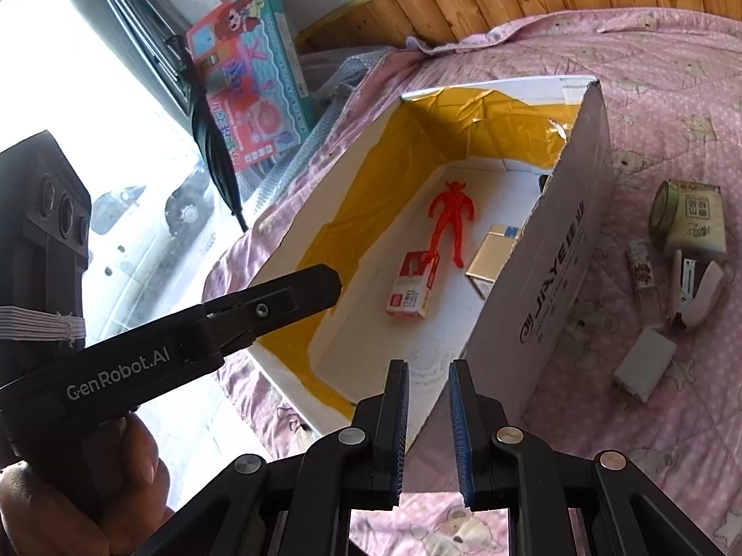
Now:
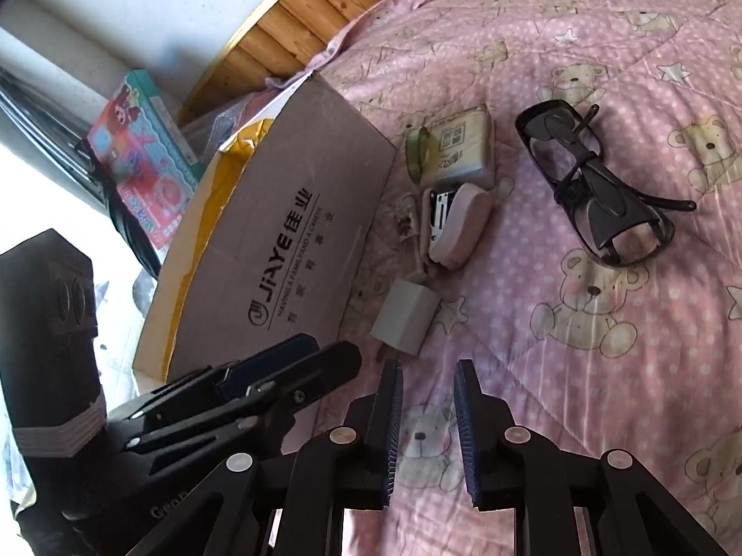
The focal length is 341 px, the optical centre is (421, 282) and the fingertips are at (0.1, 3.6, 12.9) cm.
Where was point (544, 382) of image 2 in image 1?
[740, 444]
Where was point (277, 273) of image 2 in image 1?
[549, 287]
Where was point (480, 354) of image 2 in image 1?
[701, 414]
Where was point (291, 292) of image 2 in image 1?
[548, 310]
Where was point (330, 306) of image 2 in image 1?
[558, 330]
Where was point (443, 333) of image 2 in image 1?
[674, 389]
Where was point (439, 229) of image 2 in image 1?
[688, 293]
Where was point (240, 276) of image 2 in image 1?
[531, 283]
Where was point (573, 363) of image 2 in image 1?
out of view
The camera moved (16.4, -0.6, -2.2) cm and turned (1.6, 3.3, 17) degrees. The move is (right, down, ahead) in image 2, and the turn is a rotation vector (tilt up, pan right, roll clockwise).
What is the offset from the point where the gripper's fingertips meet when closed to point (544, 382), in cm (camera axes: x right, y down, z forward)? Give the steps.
Same point in image 1: (740, 444)
Lens distortion: too large to triangulate
Estimated depth ≈ 16.2 cm
Right of the camera ≈ 6.3 cm
Down from the camera ≈ 5.2 cm
Offset = (right, down, depth) − fingertips = (6.3, 5.2, 16.2) − (0.1, 3.6, 12.9) = (6.2, 1.6, 3.3) cm
Between the fingers? no
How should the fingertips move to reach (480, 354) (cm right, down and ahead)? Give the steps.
Same point in image 1: (701, 414)
Lens distortion: too large to triangulate
Estimated depth ≈ 18.8 cm
Right of the camera = (x − centre x) × depth ÷ focal length = (480 − 421) × 18.8 ÷ 341 = 3.3 cm
Down from the camera = (y − centre y) × depth ÷ focal length = (354 − 282) × 18.8 ÷ 341 = 4.0 cm
Offset = (right, down, depth) − fingertips = (3.3, 4.0, 18.8) − (0.1, 3.6, 12.9) = (3.2, 0.4, 5.9) cm
Between the fingers? no
